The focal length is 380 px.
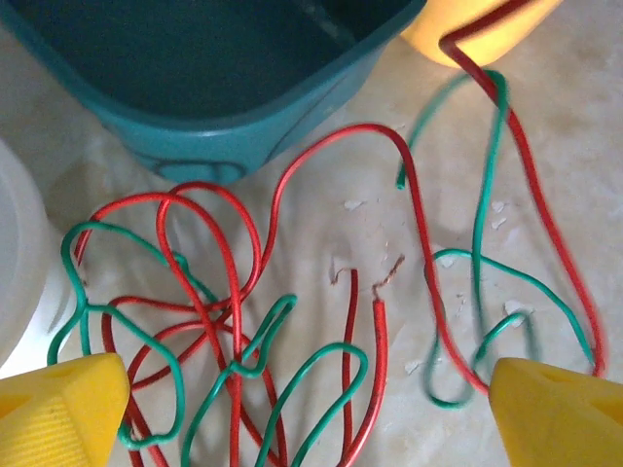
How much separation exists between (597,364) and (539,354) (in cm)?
3.0

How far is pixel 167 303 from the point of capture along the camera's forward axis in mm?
162

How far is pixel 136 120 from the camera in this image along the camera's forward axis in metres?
0.115

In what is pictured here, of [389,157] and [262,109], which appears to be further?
[389,157]

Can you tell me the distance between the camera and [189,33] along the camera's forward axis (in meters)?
0.206

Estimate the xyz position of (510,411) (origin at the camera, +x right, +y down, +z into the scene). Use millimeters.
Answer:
(46, 39, 86)

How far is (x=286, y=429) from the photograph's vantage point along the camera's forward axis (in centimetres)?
15.3

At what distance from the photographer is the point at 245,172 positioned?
0.570 feet

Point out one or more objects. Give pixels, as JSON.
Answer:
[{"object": "cables", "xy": [234, 341]}]

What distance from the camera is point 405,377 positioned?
168 mm

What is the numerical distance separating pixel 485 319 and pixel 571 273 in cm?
5.8

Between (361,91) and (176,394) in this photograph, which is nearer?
(176,394)

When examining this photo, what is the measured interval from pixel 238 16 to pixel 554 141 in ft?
0.660

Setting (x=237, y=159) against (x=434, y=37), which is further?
(x=434, y=37)

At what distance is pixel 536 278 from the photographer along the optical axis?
196 millimetres

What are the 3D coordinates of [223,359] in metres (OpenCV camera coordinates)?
(-0.033, 0.050, 0.156)

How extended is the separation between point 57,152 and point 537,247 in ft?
0.800

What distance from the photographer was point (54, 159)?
0.570 feet
